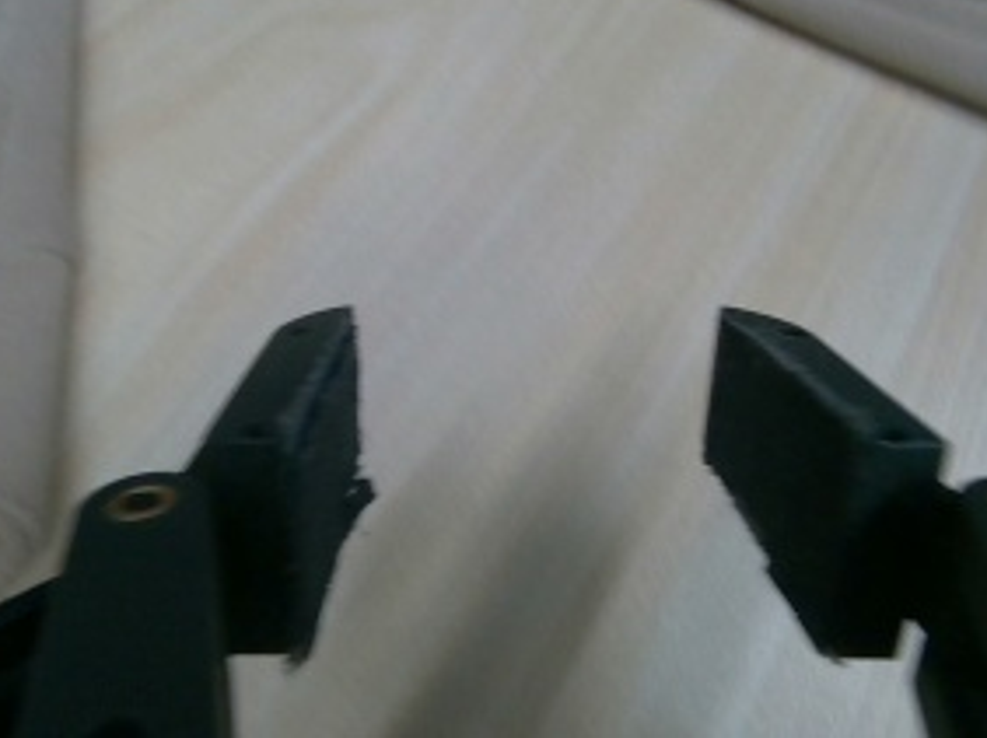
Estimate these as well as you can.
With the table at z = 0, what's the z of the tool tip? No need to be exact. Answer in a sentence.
The fingertips are 0.03 m off the table.
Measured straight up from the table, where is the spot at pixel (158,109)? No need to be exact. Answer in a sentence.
Measured up from the table, the spot at pixel (158,109) is at 0.00 m.
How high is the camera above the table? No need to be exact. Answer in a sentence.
The camera is 0.13 m above the table.
